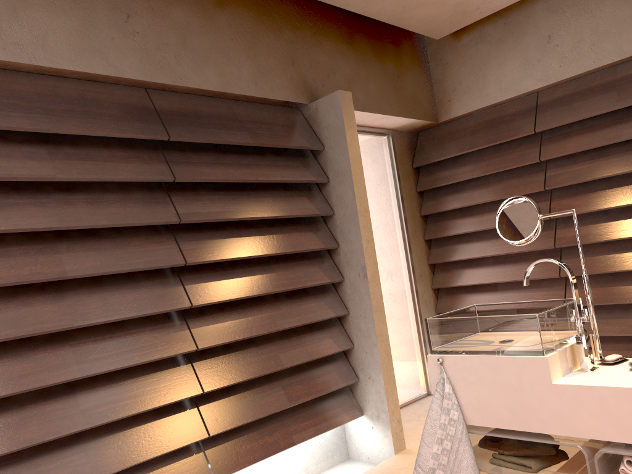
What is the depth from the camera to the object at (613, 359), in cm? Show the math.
Edge pixels: (595, 363), (625, 357)
Physical size across the line of sight ~ 9.8 cm
Size in pixels = sqrt((625 - 595)**2 + (363 - 357)**2) = 31 px
Focal length ~ 550 px
Distance = focal length * physical size / size in pixels = 550 * 9.8 / 31 = 173.9 cm
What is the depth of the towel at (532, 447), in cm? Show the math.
Edge pixels: (499, 446), (556, 453)
Physical size across the line of sight ~ 19.4 cm
Size in pixels = sqrt((556 - 499)**2 + (453 - 446)**2) = 57 px
Distance = focal length * physical size / size in pixels = 550 * 19.4 / 57 = 187.2 cm
